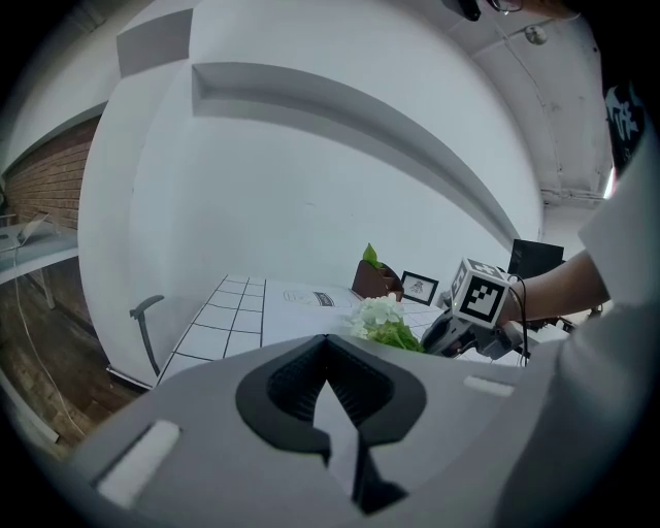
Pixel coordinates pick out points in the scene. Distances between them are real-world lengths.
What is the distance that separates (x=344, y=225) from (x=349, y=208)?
0.236 feet

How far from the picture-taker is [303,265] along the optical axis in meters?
0.63

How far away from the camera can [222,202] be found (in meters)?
0.49

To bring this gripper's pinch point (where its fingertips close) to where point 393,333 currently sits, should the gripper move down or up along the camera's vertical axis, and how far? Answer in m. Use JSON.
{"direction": "down", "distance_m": 0.063}

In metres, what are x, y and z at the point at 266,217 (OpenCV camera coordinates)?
(-0.228, -0.166, 0.550)

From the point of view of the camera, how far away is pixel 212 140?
1.378 ft

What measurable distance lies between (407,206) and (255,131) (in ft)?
2.47

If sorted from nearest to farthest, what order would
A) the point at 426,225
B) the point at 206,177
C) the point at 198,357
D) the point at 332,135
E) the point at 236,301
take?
the point at 198,357, the point at 236,301, the point at 206,177, the point at 332,135, the point at 426,225

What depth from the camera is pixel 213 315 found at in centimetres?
24.2

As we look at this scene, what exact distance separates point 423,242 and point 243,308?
884 millimetres

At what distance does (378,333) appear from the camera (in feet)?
0.75

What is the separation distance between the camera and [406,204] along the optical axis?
27.48 inches

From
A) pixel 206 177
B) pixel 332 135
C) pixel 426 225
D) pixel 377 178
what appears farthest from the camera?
pixel 426 225

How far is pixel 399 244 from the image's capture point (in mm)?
739

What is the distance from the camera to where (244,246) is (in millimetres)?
553

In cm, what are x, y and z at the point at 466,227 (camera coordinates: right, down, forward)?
(99.4, -24.1, 87.8)

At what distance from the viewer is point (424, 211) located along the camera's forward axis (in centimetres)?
73.8

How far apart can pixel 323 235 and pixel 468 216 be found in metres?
1.08

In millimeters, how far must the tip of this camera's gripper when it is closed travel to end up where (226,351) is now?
184

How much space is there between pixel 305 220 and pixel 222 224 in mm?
321

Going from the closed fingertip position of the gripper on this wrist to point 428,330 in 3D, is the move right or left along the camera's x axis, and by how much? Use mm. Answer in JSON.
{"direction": "right", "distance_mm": 194}

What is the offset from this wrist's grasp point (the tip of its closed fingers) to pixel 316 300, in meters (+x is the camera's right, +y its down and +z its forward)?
(-0.039, 0.056, 0.309)

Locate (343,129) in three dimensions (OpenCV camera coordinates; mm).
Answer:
(70, -556, 538)

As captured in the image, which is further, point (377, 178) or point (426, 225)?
point (426, 225)

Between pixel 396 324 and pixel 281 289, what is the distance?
12.53 inches

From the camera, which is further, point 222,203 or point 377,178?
point 377,178

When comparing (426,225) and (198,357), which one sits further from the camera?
(426,225)
